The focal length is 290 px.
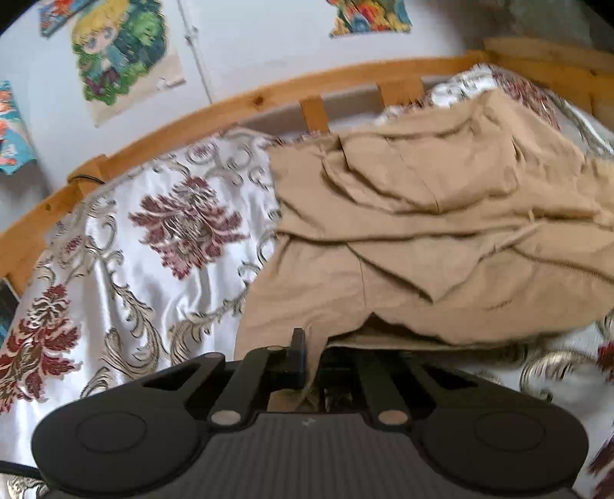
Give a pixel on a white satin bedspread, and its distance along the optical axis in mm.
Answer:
[153, 250], 316 mm

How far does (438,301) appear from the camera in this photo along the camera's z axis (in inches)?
8.82

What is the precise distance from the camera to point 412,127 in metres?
0.404

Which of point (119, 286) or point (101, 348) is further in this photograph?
point (119, 286)

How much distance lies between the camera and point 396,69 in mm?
515

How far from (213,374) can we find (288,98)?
1.919 ft

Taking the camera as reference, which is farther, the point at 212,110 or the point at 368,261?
the point at 212,110

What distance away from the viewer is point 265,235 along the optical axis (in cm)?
37.3

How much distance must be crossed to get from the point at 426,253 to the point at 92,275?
36.9cm

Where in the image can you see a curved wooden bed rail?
[268,100]

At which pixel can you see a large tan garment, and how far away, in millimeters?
(441, 230), 297 millimeters

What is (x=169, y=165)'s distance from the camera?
427mm

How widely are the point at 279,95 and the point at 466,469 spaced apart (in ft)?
2.054

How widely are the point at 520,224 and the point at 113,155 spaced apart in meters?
0.758

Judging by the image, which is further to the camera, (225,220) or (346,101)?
(346,101)

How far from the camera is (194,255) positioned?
331 mm

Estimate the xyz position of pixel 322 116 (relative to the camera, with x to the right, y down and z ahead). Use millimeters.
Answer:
(27, -325, 557)

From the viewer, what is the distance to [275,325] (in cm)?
23.8

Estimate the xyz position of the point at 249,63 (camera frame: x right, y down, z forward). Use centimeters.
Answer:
(-13.7, -46.0, 51.5)

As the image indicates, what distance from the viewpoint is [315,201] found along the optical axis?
0.376 meters
